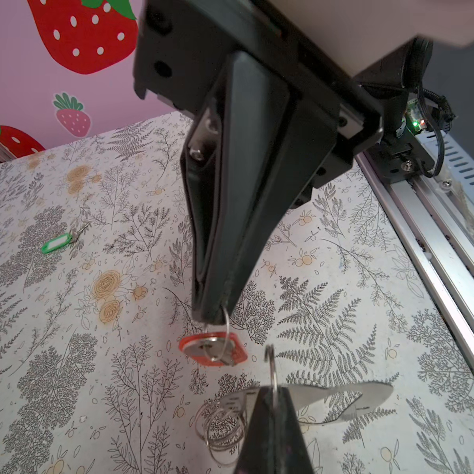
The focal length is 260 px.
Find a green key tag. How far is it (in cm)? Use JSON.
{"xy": [61, 241], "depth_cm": 40.5}
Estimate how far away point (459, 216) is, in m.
0.306
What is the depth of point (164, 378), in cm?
26.9
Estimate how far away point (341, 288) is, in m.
0.289
